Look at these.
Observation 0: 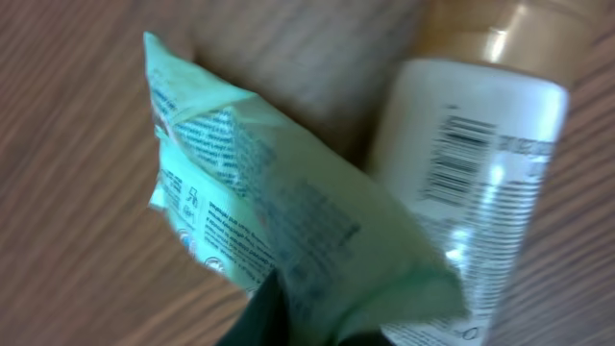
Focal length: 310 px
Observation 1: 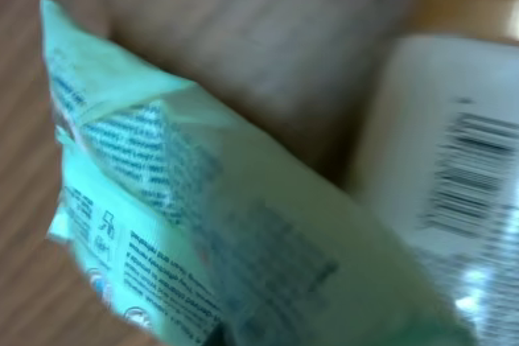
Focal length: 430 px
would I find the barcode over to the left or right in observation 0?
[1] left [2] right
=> [2]
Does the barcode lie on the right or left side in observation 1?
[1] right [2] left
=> [1]
